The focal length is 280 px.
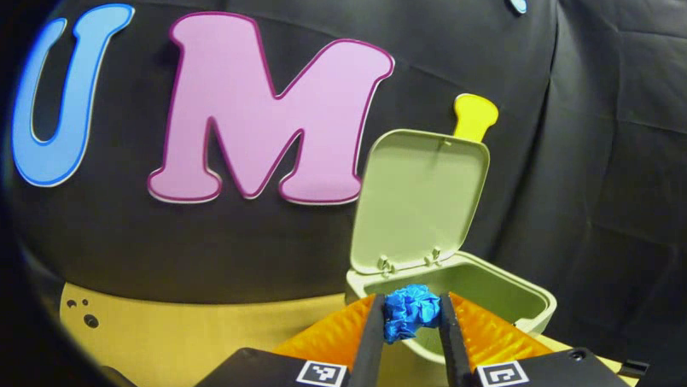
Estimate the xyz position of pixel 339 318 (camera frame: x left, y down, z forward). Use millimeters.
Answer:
(5, 67, 119)

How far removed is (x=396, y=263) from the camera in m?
0.34

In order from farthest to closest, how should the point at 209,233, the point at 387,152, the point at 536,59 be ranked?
the point at 536,59 > the point at 209,233 > the point at 387,152

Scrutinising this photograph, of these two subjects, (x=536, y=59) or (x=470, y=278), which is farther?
(x=536, y=59)

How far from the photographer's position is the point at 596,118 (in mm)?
521

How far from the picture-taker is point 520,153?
64.6 centimetres

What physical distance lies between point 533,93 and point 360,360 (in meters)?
0.83

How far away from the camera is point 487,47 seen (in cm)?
47.2

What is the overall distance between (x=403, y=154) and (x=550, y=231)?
0.67 m

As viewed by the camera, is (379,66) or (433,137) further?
(379,66)

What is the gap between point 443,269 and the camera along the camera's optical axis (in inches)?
14.21

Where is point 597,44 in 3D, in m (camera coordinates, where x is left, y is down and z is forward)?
(-0.802, -0.564, 0.471)

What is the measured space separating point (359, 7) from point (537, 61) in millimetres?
586

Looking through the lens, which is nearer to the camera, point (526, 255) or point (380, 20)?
point (380, 20)

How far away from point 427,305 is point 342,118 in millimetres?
351

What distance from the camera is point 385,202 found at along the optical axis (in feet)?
1.00

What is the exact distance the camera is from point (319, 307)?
577 mm

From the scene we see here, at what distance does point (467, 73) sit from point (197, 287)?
2.358 feet

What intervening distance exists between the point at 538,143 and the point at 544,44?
0.37 m

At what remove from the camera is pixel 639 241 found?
1.307 feet

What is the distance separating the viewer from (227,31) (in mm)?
291

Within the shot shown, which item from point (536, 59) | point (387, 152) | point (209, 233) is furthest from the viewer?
point (536, 59)

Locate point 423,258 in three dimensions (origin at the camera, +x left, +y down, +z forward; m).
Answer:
(-0.108, 0.104, 0.360)
